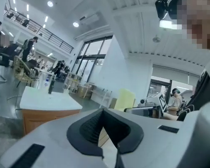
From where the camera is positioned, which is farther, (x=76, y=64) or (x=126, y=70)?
(x=76, y=64)

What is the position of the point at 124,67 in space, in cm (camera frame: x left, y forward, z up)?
(-88.9, 265.3, 73.6)

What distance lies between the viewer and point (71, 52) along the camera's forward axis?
17.102 feet

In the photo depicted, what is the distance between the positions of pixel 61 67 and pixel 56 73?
1.824ft

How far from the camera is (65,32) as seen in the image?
3949 millimetres

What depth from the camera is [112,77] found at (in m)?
2.84

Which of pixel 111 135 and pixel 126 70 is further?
pixel 126 70

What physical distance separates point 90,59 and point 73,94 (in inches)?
111.31

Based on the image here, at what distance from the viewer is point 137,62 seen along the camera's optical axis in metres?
2.42

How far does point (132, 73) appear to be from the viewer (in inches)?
96.63

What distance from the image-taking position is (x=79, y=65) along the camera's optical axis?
466.2 cm

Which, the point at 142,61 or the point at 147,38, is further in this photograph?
the point at 142,61

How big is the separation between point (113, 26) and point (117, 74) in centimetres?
187.6

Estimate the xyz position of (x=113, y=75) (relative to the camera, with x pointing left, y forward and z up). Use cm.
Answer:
(-41.9, 282.5, 38.6)

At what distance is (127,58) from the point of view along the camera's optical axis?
2663 millimetres

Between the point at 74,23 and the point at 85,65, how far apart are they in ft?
12.08

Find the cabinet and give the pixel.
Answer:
(46,114)

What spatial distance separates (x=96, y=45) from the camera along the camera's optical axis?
436.9 centimetres
